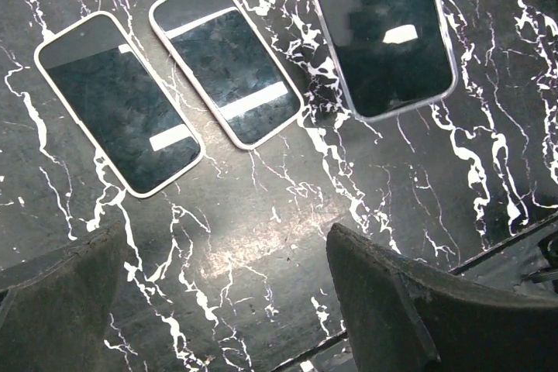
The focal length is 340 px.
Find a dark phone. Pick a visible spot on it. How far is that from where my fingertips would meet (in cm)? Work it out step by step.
Where the fingertips would meet: pixel (225, 229), depth ≈ 14.9 cm
Dark phone: pixel (390, 52), depth ≈ 23.9 cm
Ahead = object depth - fingertip depth = 23.9 - 14.9 = 9.0 cm
Right of the fingertips ≈ 11.7 cm
Down from the fingertips ≈ -11.6 cm
Distance = √(ahead² + right² + down²) = √(9.0² + 11.7² + (-11.6)²) = 18.8 cm
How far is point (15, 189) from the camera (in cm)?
27.4
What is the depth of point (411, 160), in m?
0.338
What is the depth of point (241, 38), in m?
0.298
